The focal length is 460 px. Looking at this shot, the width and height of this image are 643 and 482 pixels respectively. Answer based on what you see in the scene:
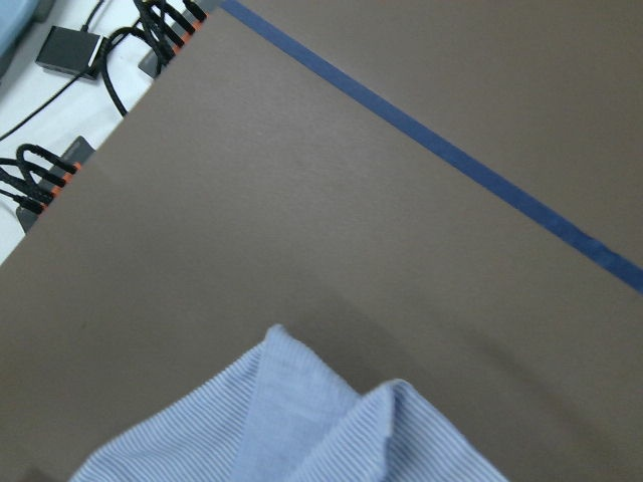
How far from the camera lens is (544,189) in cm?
24.4

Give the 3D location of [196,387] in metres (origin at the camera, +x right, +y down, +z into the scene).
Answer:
(-0.072, 0.084, 0.264)

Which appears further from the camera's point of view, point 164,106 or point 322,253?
point 164,106

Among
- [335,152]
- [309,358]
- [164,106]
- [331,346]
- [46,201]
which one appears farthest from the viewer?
[46,201]

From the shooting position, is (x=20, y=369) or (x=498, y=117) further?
(x=20, y=369)

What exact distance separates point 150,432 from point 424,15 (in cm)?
29.2

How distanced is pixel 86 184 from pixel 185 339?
130 millimetres

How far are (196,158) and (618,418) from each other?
269mm

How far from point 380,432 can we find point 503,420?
6.5 centimetres

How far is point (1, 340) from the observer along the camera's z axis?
29.8cm

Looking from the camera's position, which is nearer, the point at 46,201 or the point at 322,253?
the point at 322,253

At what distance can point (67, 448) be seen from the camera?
0.272 metres

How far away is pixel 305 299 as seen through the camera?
260 mm

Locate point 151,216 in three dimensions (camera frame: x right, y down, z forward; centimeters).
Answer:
(-10.9, -1.5, 29.5)

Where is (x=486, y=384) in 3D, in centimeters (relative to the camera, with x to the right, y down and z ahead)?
(8.1, 7.2, 23.0)

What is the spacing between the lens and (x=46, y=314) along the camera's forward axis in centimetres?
29.5

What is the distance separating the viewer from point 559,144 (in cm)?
24.8

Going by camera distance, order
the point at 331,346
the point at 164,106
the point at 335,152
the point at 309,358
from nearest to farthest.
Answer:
the point at 309,358
the point at 331,346
the point at 335,152
the point at 164,106

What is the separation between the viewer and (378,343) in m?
0.246

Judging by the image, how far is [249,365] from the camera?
0.834 feet

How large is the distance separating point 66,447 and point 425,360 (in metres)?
0.214

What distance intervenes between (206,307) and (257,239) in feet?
0.164

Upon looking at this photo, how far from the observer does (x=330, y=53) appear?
0.958ft
